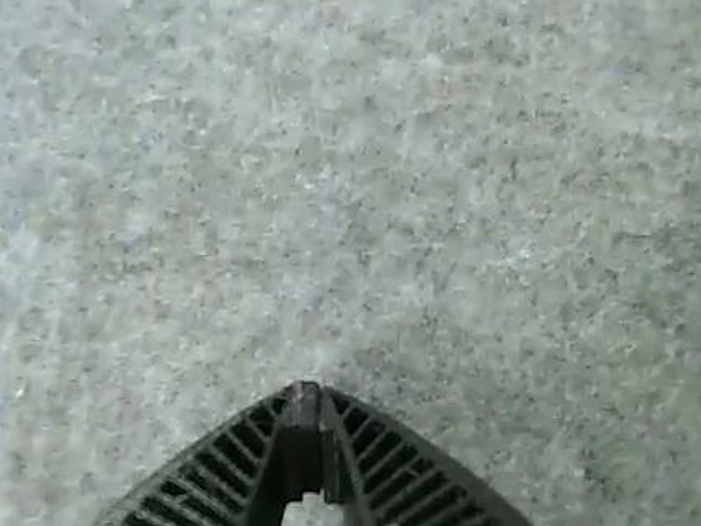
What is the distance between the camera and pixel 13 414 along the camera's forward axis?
13.9 centimetres

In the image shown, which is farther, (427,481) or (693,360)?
(693,360)

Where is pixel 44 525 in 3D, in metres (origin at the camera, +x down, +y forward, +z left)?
(0.048, 0.136, 0.056)

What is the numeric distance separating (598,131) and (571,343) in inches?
1.53

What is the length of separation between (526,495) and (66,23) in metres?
0.12

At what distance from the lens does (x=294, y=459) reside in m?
0.11

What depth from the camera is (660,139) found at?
0.14 metres

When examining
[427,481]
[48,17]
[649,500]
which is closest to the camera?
[427,481]

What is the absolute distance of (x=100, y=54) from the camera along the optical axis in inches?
5.79

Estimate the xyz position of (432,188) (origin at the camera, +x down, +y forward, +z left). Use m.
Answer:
(-0.014, 0.137, -0.015)

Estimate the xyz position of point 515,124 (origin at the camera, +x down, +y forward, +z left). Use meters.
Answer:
(-0.025, 0.137, -0.030)

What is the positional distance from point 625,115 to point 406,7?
45mm

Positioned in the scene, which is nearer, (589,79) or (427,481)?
(427,481)

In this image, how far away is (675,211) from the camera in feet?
0.44

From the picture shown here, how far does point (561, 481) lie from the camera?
0.13 m

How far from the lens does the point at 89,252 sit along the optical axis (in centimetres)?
14.2

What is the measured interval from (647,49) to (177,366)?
0.10 meters

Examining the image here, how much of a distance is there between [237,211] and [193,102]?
0.02 metres

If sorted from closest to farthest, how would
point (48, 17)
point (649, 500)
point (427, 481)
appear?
point (427, 481), point (649, 500), point (48, 17)

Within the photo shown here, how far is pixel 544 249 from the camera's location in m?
0.13

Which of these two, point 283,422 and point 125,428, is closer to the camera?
point 283,422

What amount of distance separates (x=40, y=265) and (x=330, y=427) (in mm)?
69

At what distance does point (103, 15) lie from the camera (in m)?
0.15
